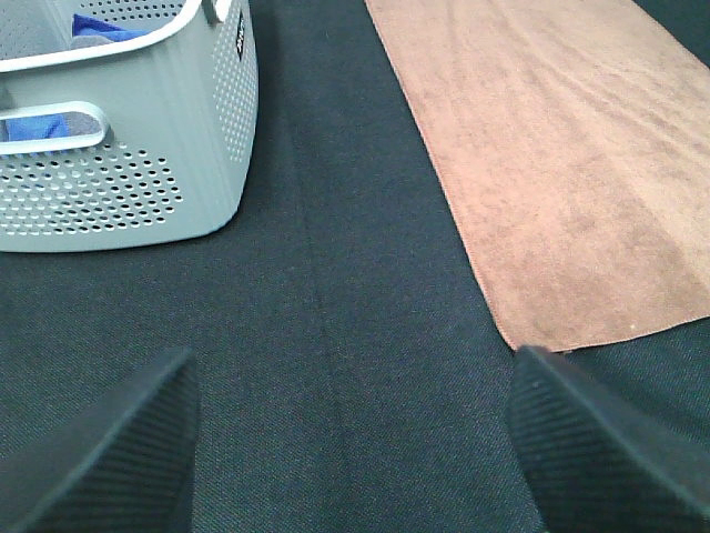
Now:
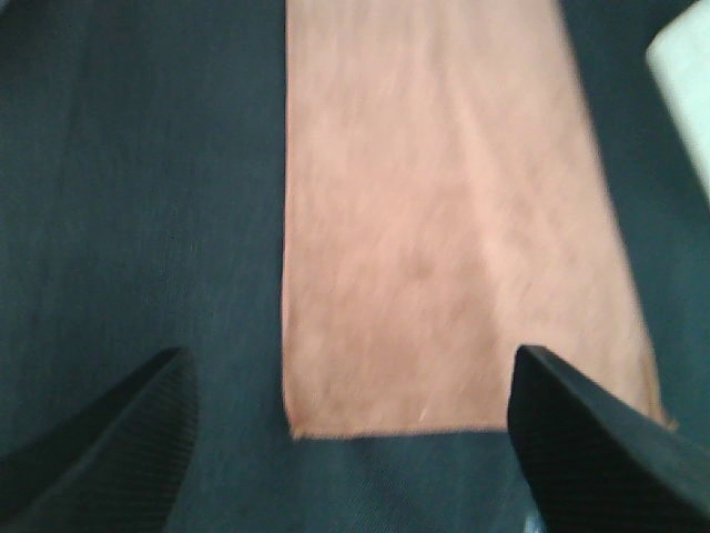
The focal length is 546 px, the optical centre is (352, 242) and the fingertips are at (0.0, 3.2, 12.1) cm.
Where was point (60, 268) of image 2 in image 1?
[327, 295]
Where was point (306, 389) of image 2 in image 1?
[518, 328]
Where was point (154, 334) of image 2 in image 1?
[397, 319]
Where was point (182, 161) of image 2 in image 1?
[376, 216]
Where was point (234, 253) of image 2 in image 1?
[430, 258]
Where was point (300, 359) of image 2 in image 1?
[505, 310]
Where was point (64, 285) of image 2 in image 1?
[333, 303]
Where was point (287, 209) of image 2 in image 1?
[456, 220]
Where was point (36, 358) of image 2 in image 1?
[331, 347]
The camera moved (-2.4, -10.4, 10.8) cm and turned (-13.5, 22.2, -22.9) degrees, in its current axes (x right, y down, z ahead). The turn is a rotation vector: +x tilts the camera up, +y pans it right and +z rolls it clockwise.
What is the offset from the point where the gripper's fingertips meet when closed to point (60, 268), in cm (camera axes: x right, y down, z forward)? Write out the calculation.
In image 1: (327, 295)
Lens distortion: small
Without the rotation = (327, 295) rotated by (13.5, -22.2, 22.9) degrees = (109, 105)
Shift in y = 105 − 268 = -163 px
Pixels from centre = 105 − 242 = -137 px
Depth = (focal length × move down − pixels from centre × move ahead) / shift = (546 × (-10.4) − (-137) × 10.8) / (-163) = (-5678.4 − (-1479.6)) / (-163) = -4198.8 / (-163) = 25.8 cm
Right of the camera = (x − centre x) × depth / focal length = (60 − 352) × 25.8 / 546 = -13.8 cm
Down from the camera = (y − centre y) × depth / focal length = (268 − 242) × 25.8 / 546 = 1.2 cm
Offset = (right, down, depth) − fingertips = (-13.8, 1.2, 25.8) − (0.0, 3.2, 12.1) = (-13.8, -2.0, 13.7) cm
Between the fingers? no
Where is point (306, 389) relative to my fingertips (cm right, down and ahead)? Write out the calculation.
In image 1: (518, 328)
Lens distortion: small
Without the rotation = (518, 328) rotated by (13.5, -22.2, 22.9) degrees = (286, 213)
Shift in y = 213 − 389 = -176 px
Pixels from centre = 213 − 242 = -29 px
Depth = (focal length × move down − pixels from centre × move ahead) / shift = (546 × (-10.4) − (-29) × 10.8) / (-176) = (-5678.4 − (-313.2)) / (-176) = -5365.2 / (-176) = 30.5 cm
Right of the camera = (x − centre x) × depth / focal length = (306 − 352) × 30.5 / 546 = -2.6 cm
Down from the camera = (y − centre y) × depth / focal length = (389 − 242) × 30.5 / 546 = 8.2 cm
Offset = (right, down, depth) − fingertips = (-2.6, 8.2, 30.5) − (0.0, 3.2, 12.1) = (-2.6, 5.0, 18.4) cm
Between the fingers? no
